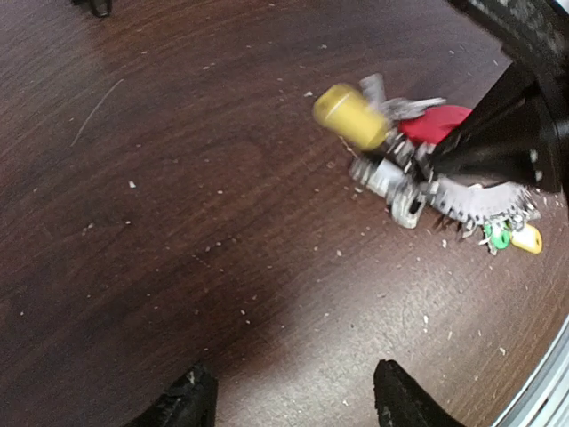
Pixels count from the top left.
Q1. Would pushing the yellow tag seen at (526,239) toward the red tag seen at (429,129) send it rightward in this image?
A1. No

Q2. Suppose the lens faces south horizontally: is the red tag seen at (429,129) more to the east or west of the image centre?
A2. West

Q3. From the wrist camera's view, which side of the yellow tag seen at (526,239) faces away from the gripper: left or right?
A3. Right

